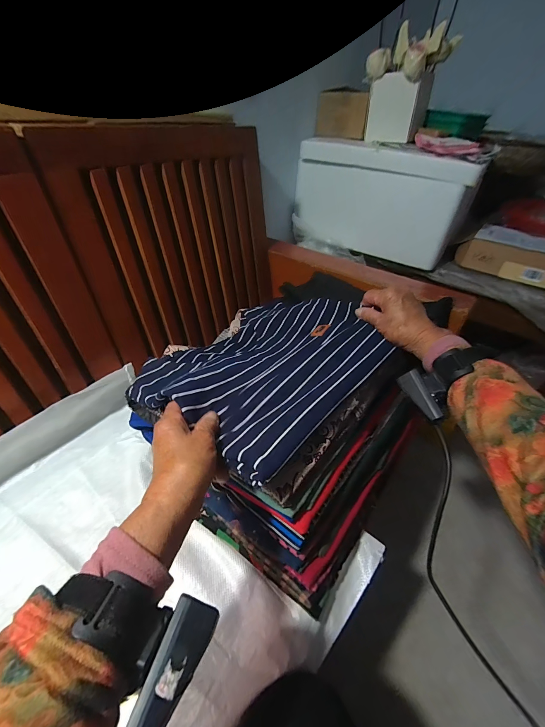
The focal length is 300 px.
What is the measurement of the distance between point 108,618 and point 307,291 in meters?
0.587

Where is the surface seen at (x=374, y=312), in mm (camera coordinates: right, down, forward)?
(150, -75, 444)

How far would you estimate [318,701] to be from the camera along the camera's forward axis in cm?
31.1

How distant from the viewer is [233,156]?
66.5 centimetres

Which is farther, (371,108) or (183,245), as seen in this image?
(371,108)

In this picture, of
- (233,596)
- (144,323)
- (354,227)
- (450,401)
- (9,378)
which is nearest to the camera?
(450,401)

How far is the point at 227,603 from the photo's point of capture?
383 mm

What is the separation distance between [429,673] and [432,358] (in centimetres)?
71.6

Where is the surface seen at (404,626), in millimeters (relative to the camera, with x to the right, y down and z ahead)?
(298, 595, 678)

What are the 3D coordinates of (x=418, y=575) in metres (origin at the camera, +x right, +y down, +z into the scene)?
(0.353, 0.512, 0.727)

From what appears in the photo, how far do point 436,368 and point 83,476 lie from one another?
0.562 meters

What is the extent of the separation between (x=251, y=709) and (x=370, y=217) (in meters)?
1.126

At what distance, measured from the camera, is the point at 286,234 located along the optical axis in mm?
1078

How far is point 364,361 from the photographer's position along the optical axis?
39.9 cm

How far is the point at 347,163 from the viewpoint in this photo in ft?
2.964

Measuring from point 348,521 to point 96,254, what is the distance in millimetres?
573

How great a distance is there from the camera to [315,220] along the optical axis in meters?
1.073

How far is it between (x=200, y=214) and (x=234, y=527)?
0.607 metres

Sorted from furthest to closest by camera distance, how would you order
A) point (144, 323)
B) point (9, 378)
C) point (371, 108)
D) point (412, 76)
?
point (371, 108)
point (412, 76)
point (144, 323)
point (9, 378)

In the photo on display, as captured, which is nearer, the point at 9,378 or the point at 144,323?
the point at 9,378

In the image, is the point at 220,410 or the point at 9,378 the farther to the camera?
the point at 9,378

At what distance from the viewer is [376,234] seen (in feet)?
3.296

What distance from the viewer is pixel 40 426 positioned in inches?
19.80
